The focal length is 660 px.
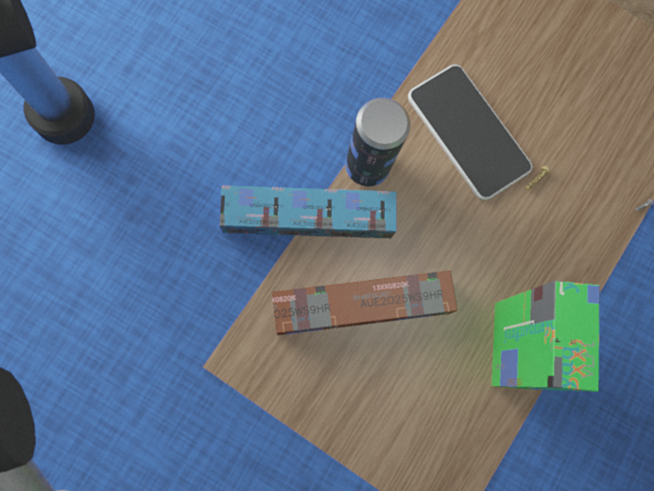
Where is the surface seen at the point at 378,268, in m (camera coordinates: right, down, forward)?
(0.058, 0.026, 0.749)

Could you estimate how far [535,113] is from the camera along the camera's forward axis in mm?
799

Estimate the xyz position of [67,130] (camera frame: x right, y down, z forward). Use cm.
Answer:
(-28.7, -12.8, 72.6)

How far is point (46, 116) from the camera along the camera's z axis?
711mm

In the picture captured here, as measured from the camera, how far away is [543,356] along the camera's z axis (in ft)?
1.935

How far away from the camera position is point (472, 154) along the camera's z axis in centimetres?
77.5

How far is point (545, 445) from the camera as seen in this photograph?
72.2 cm

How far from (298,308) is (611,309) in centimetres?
36.0

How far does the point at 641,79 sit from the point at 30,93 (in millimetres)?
701

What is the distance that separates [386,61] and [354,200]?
195mm

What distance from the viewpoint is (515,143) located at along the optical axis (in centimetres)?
78.1

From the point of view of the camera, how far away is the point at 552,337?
575 millimetres

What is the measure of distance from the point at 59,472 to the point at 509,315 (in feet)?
1.642

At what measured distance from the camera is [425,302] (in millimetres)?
708

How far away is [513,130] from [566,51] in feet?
0.413

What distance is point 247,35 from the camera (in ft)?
2.620

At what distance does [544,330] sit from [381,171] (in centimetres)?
23.9

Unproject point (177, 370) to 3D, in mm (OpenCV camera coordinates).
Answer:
(-163, 136, 714)
